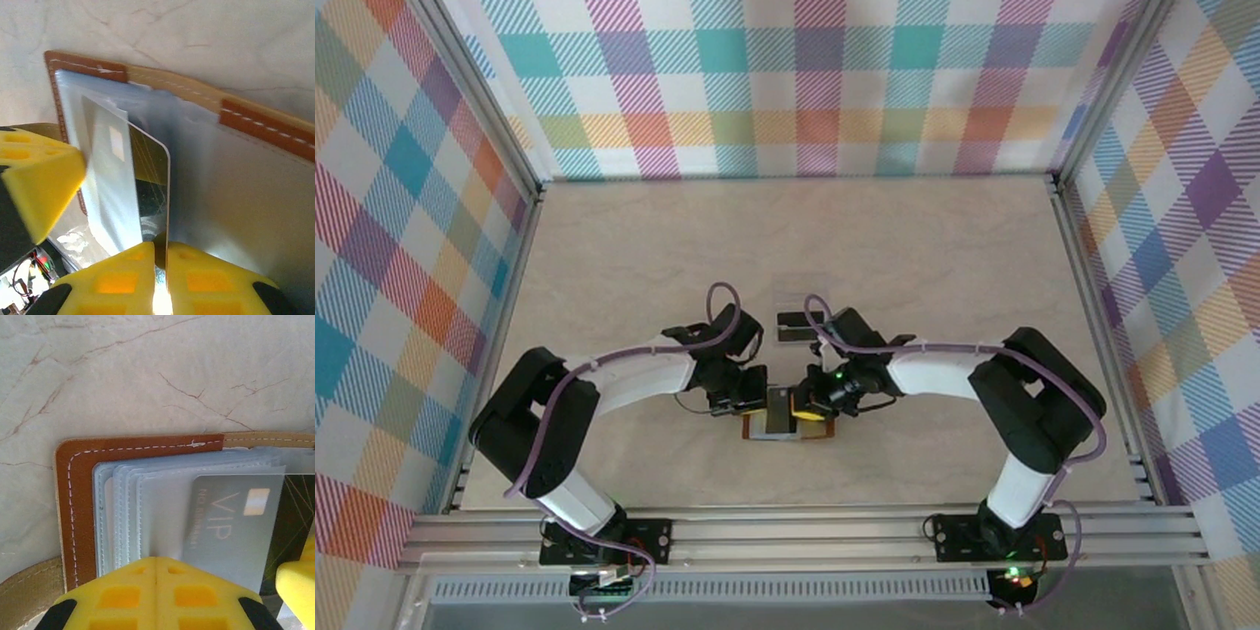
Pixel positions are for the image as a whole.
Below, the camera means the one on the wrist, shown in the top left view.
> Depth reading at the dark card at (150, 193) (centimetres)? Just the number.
9.3
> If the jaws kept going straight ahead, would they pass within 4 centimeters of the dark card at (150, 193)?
Yes
